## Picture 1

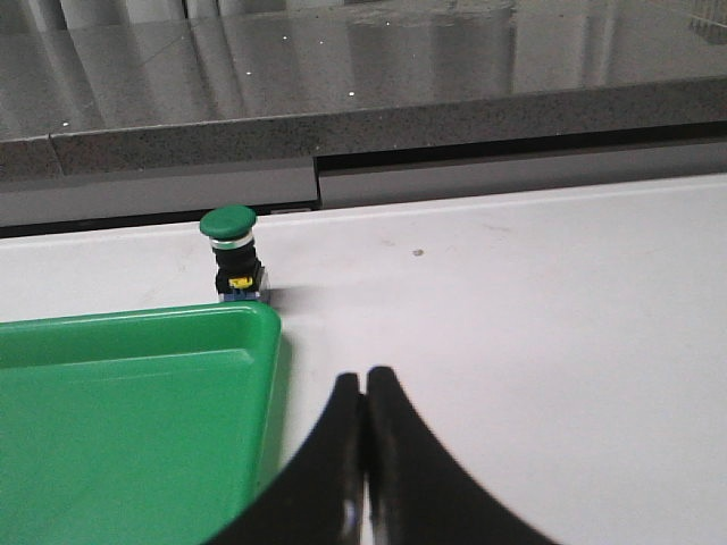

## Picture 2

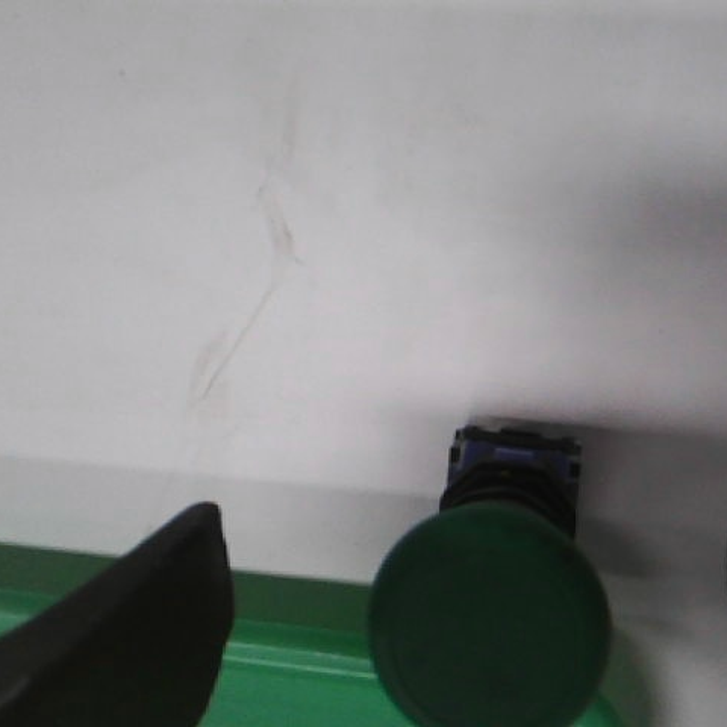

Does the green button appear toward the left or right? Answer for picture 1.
left
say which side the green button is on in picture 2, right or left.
right
